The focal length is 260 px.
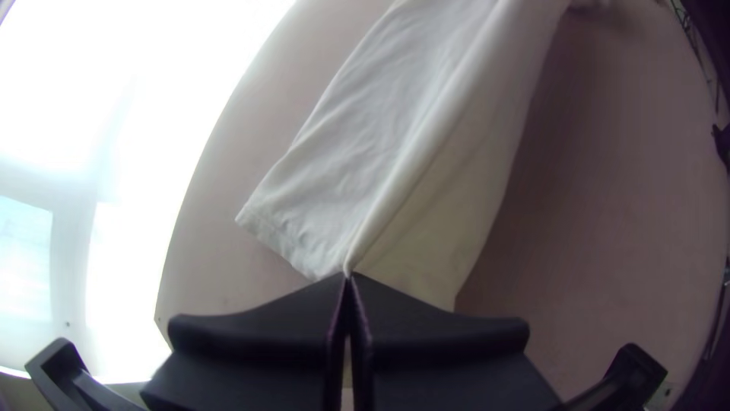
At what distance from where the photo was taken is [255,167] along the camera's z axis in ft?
0.997

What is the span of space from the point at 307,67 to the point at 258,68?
11.4 centimetres

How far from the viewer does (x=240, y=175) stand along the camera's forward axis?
31.5 cm

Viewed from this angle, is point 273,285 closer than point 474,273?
No

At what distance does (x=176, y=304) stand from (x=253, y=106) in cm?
33.1

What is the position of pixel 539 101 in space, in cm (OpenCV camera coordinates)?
(16.8, -9.5, 16.8)

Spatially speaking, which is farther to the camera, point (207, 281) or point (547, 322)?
point (207, 281)

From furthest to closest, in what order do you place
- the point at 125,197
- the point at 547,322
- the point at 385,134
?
1. the point at 125,197
2. the point at 385,134
3. the point at 547,322

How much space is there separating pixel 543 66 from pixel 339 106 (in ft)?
0.695

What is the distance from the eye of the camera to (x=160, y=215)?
17.78 inches

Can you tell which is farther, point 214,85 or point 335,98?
point 214,85

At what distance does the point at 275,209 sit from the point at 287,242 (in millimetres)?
35

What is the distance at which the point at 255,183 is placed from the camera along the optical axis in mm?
297

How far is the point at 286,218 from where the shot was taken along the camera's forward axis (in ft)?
0.807

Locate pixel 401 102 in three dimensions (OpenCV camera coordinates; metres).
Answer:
(0.050, -0.099, 0.222)

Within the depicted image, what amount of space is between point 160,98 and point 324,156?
39.2cm

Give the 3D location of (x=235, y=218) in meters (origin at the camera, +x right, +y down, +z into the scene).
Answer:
(-0.137, 0.009, 0.302)

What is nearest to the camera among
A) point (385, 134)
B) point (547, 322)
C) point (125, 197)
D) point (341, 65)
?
point (547, 322)

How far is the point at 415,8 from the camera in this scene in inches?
9.00

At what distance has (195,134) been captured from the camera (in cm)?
41.6

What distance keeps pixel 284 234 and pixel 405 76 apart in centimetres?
19.2

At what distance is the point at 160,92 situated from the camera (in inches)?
14.47

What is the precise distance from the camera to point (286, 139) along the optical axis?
0.948ft
